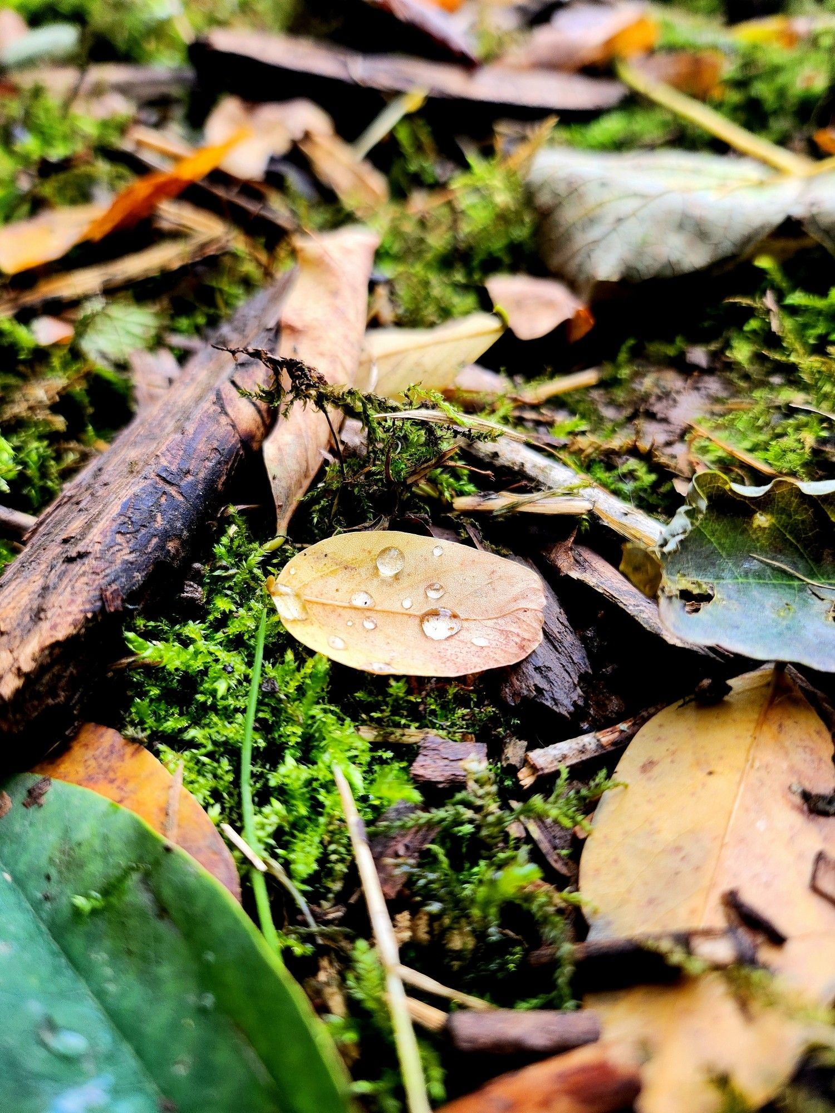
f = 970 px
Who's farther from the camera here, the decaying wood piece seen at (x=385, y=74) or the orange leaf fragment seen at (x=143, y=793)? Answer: decaying wood piece
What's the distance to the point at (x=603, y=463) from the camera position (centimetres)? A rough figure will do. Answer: 15
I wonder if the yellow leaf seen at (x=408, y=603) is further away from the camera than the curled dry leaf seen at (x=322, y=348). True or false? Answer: False.
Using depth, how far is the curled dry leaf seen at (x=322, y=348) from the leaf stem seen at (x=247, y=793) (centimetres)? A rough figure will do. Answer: 7
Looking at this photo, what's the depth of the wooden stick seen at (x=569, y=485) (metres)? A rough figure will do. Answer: 0.14
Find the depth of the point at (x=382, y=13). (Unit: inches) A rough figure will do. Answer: 9
